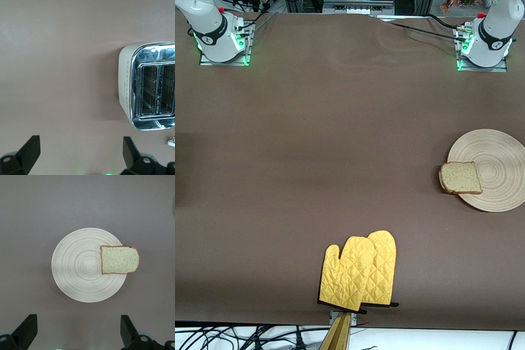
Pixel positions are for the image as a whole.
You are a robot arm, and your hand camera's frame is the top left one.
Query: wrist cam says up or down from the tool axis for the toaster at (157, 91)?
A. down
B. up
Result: B. up
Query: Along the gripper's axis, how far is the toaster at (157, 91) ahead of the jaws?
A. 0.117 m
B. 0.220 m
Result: B. 0.220 m
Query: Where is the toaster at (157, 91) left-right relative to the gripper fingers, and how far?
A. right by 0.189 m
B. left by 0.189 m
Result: A. right by 0.189 m
